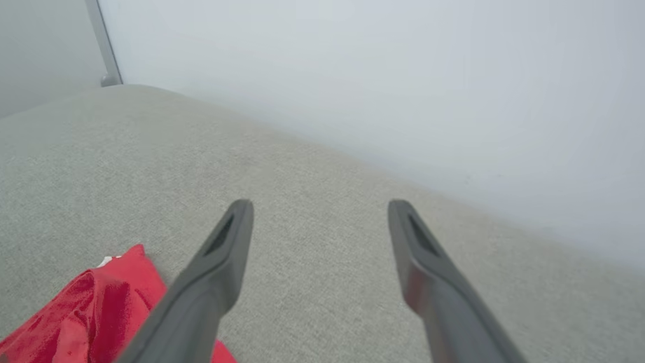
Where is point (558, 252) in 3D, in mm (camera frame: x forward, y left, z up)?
(335, -234, -70)

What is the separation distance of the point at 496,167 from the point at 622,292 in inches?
9.16

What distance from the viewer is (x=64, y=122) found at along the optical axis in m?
0.48

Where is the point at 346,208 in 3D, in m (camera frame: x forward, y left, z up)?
(0.358, -0.024, -0.028)

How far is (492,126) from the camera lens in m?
0.47

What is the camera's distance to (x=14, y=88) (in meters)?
0.80

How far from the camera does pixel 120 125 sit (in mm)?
481

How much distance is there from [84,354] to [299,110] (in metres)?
0.54

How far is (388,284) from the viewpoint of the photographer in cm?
27.8

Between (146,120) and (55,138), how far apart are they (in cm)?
11.7

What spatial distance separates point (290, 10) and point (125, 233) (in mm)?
442

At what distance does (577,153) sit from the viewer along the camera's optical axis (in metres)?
0.43

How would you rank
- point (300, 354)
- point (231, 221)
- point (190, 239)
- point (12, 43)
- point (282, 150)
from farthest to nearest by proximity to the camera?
point (12, 43) → point (282, 150) → point (190, 239) → point (300, 354) → point (231, 221)

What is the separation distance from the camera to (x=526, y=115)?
44.4cm

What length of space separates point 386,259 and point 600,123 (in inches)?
12.66

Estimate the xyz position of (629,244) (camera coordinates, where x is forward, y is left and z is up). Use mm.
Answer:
(440, -404, -83)

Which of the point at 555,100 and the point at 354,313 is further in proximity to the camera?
the point at 555,100

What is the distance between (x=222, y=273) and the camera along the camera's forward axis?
79mm

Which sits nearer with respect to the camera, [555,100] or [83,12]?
[555,100]

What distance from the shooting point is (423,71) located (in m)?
0.49

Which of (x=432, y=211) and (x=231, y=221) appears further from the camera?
(x=432, y=211)

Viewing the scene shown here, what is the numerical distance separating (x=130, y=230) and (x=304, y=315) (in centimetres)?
18.3

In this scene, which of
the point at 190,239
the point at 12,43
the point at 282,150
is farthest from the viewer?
the point at 12,43
